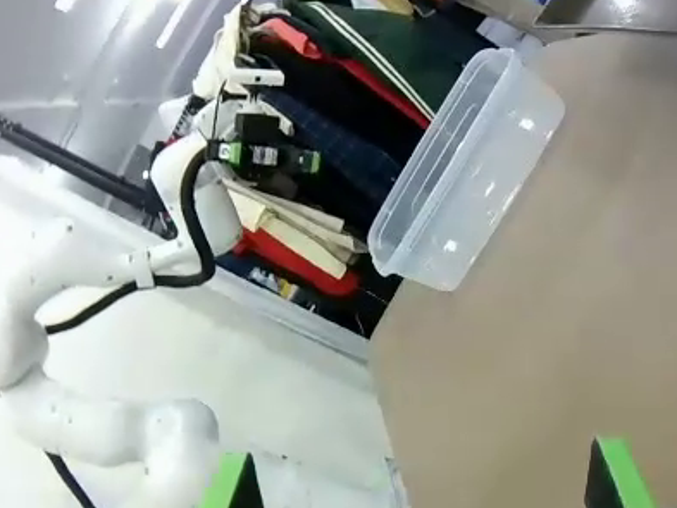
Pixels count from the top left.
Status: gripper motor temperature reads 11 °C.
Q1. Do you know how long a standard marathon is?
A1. About 42.2 kilometres.

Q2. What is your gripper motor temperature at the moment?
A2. My gripper motor temperature is 11 °C.

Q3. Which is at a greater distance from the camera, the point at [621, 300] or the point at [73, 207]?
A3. point at [73, 207]

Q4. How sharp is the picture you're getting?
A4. It's somewhat soft and low in detail, but the main objects are still easy to make out.

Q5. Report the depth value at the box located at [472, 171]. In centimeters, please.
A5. 72.5

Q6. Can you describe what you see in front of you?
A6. I see a translucent plastic container resting on a tan surface, with a pile of dark, red and green fabric-like items beyond it. A white robot arm with a black cable is on the left. My green-and-black fingertips show at the bottom of the view.

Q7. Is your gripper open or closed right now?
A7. My gripper is open.

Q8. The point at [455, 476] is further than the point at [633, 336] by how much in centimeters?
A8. 14.6

